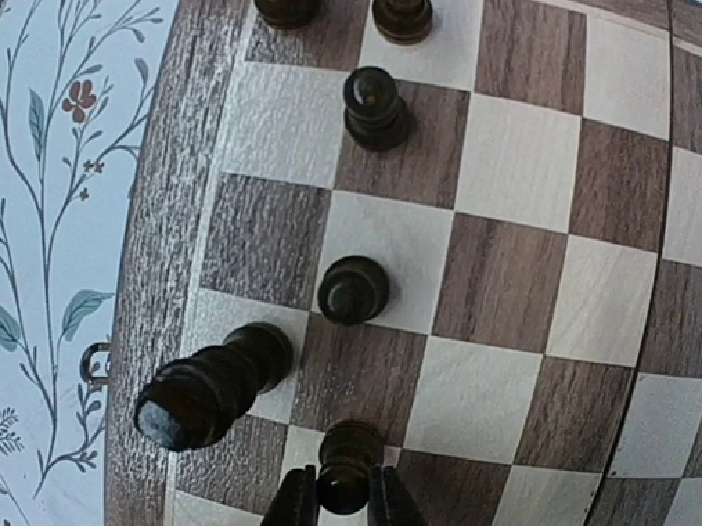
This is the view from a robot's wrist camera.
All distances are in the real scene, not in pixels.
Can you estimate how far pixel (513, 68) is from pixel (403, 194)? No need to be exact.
~4 cm
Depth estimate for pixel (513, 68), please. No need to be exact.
~11 cm
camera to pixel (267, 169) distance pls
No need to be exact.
~12 cm
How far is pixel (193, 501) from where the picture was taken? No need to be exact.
~12 cm
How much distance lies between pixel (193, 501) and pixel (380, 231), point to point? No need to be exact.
~9 cm
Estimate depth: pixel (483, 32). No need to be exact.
~11 cm
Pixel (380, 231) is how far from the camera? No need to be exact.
~11 cm
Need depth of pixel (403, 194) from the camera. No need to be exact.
~11 cm
